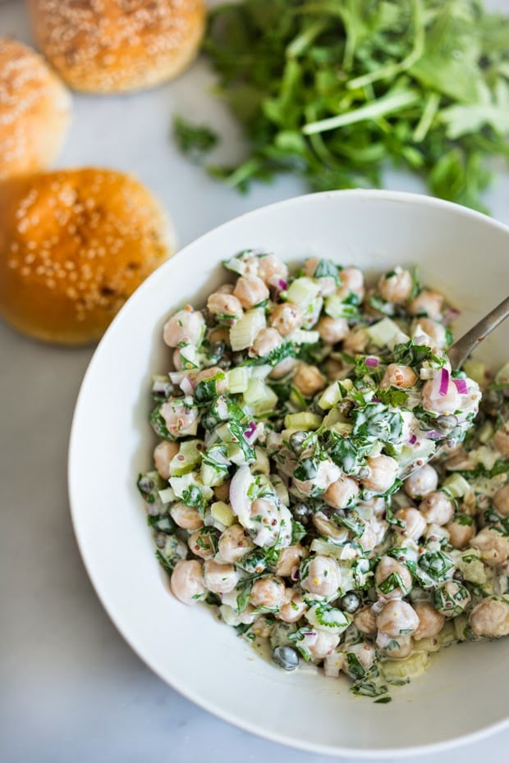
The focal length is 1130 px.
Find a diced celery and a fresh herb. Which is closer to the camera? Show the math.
Diced celery: pixel (405, 667), depth ≈ 30.4 cm
Fresh herb: pixel (194, 139), depth ≈ 38.8 cm
Comparison: 30.4 < 38.8
Closer: diced celery
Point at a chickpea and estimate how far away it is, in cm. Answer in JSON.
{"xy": [188, 581], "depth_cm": 30.3}
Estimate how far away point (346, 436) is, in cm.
29.1
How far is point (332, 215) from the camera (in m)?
0.315
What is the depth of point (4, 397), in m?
0.374
